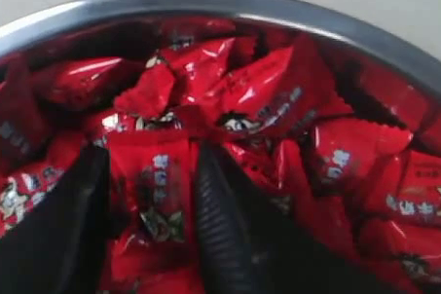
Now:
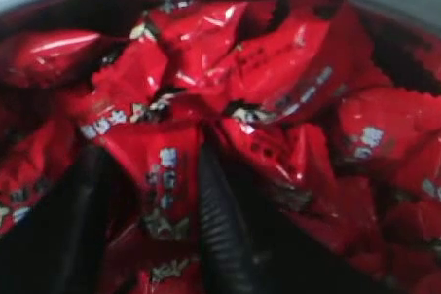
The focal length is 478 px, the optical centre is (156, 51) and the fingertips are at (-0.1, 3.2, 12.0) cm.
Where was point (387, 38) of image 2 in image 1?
[346, 76]
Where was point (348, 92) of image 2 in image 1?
[318, 119]
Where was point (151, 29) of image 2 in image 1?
[162, 61]
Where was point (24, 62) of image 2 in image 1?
[64, 81]
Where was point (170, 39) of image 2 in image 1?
[177, 67]
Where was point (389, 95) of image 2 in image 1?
[353, 123]
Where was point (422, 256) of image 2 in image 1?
[394, 269]
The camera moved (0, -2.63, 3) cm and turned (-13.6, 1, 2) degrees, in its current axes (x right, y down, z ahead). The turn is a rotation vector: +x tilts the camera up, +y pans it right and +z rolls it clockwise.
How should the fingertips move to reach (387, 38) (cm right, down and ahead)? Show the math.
Same point in image 1: (346, 76)
Lens distortion: small
Without the rotation = (346, 76) rotated by (13.6, -1, -2) degrees = (338, -45)
Disparity in y = -45 - 38 = -83 px
Pixels from centre = -45 - 51 = -96 px
Depth = (focal length × move down - pixels from centre × move ahead) / disparity = (478 × (-2.63) - (-96) × 3) / (-83) = (-1257.14 - (-288)) / (-83) = -969.14 / (-83) = 11.7 cm
Right of the camera = (x - centre x) × depth / focal length = (387 - 156) × 11.7 / 478 = 5.7 cm
Down from the camera = (y - centre y) × depth / focal length = (38 - 51) × 11.7 / 478 = -0.3 cm
From the fingertips = (right, down, depth) - fingertips = (5.7, -0.3, 11.7) - (-0.1, 3.2, 12.0) = (5.8, -3.5, -0.3) cm
Between the fingers? no
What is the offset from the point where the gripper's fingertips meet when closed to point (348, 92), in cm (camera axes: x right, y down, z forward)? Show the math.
Same point in image 1: (318, 119)
Lens distortion: small
Without the rotation = (318, 119) rotated by (13.6, -1, -2) degrees = (308, -1)
Disparity in y = -1 - 92 = -93 px
Pixels from centre = -1 - 51 = -52 px
Depth = (focal length × move down - pixels from centre × move ahead) / disparity = (478 × (-2.63) - (-52) × 3) / (-93) = (-1257.14 - (-156)) / (-93) = -1101.14 / (-93) = 11.8 cm
Right of the camera = (x - centre x) × depth / focal length = (348 - 156) × 11.8 / 478 = 4.7 cm
Down from the camera = (y - centre y) × depth / focal length = (92 - 51) × 11.8 / 478 = 1.0 cm
From the fingertips = (right, down, depth) - fingertips = (4.7, 1.0, 11.8) - (-0.1, 3.2, 12.0) = (4.8, -2.2, -0.2) cm
Between the fingers? no
